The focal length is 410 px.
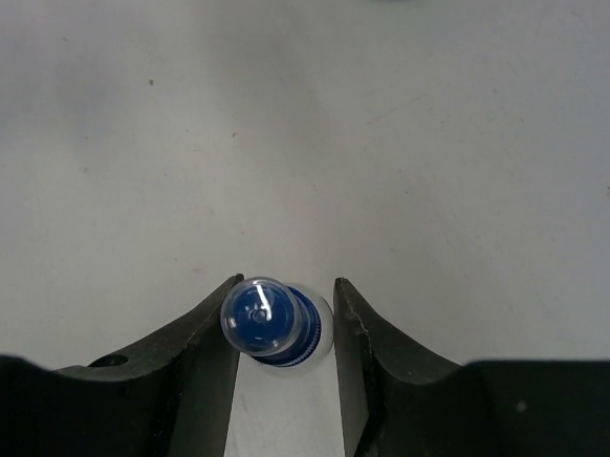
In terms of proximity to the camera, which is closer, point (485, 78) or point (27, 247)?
point (27, 247)

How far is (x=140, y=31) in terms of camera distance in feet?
1.403

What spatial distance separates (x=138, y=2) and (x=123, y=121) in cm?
16.0

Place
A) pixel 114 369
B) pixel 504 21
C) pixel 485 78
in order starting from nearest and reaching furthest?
pixel 114 369 → pixel 485 78 → pixel 504 21

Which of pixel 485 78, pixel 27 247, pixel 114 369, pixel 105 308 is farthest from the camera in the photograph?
pixel 485 78

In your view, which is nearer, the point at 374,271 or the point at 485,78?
the point at 374,271

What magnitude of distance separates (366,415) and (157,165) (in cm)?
33.1

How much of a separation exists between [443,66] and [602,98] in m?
0.140

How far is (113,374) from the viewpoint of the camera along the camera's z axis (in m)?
0.062

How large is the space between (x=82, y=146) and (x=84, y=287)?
5.34 inches

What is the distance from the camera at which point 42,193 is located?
0.352 m

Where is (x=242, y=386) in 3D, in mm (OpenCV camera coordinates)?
(-43, 108, 277)

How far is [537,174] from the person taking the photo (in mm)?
333

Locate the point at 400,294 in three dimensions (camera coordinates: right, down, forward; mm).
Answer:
(70, 48, 298)

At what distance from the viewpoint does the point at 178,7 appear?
440 mm

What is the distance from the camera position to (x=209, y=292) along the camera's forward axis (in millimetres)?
307

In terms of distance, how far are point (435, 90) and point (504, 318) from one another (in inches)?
8.23

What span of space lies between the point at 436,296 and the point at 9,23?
1.681 feet

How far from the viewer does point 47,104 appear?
1.292ft

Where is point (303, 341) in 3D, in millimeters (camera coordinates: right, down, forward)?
(0, 28, 100)

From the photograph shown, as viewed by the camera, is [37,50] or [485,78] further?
[37,50]

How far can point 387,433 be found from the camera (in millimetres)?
56

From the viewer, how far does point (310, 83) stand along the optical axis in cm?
38.6
